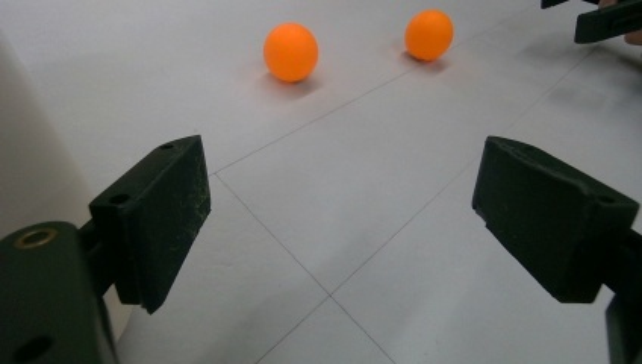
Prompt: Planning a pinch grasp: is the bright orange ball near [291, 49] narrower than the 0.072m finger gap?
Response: Yes.

